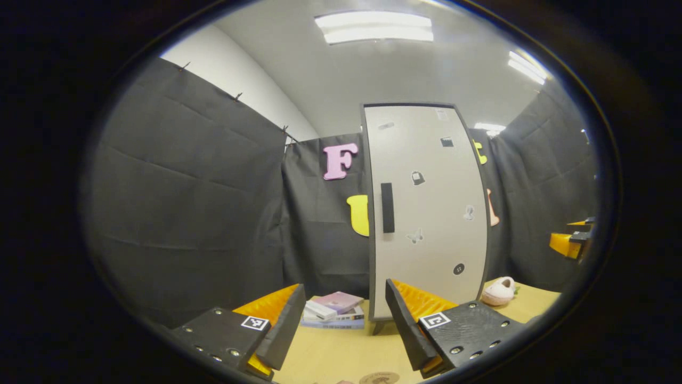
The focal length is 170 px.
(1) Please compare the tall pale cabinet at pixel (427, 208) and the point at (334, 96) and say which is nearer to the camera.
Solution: The tall pale cabinet at pixel (427, 208)
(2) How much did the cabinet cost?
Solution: Can't tell from the photo.
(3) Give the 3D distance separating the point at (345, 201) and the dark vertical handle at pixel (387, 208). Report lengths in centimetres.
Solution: 72.3 cm
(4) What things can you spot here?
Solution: Cabinet, stickers, books, colorful letters, black curtains, gripper jaws, ceiling lights, basket-like item
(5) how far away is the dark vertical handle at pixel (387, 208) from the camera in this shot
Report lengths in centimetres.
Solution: 45.6 cm
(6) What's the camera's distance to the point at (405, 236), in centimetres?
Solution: 44.2 cm
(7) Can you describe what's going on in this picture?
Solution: A gripper with black and orange jaws reaches toward a light wood surface, where a tall pale cabinet with small stickers on its door stands. Books are stacked beside it and a small pale basket-like item sits on the other side. Black curtains with colorful letters surround the scene, under bright ceiling lights.
